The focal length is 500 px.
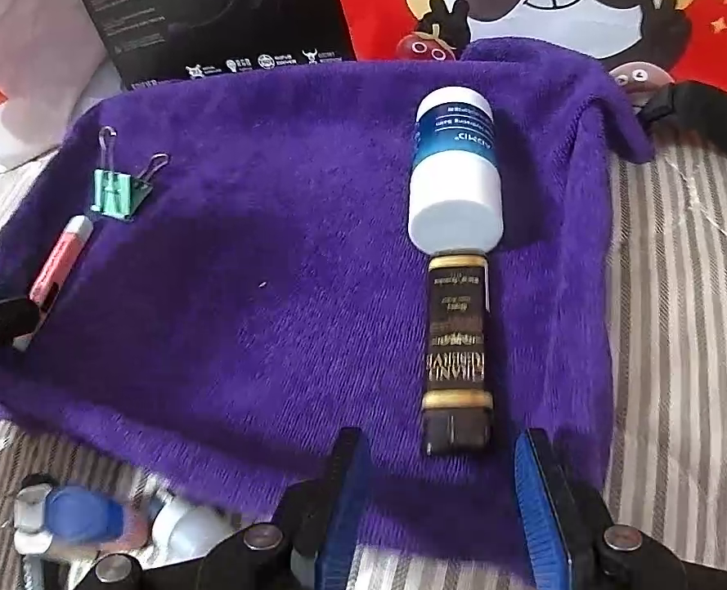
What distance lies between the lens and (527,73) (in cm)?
20.9

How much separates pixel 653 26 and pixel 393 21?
0.136 meters

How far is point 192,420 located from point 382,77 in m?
0.184

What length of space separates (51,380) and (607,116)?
29.5 centimetres

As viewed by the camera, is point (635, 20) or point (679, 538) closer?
point (679, 538)

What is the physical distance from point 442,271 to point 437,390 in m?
0.048

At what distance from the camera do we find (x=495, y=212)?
0.575ft

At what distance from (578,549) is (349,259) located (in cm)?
16.0

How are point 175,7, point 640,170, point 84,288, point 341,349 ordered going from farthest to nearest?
point 175,7 > point 84,288 > point 640,170 > point 341,349

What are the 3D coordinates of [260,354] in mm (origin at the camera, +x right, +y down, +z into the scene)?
(-41, 23, 198)

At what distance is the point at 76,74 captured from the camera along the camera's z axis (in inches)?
13.42

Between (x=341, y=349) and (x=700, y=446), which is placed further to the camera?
(x=341, y=349)

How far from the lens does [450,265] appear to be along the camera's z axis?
18.7 cm

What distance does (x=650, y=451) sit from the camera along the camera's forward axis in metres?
0.143

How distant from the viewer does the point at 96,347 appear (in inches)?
8.86

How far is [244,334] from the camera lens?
0.206 metres

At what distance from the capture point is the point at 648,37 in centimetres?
19.9

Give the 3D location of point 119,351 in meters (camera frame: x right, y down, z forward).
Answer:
(-0.117, 0.025, 0.219)

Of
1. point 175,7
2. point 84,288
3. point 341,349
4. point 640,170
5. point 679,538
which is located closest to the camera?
point 679,538

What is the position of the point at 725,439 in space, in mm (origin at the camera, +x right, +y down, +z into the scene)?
(123, 50, 136)

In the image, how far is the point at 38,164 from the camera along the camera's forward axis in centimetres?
38.0

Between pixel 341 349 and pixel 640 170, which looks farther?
pixel 640 170

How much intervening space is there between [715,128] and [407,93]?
15.9 centimetres
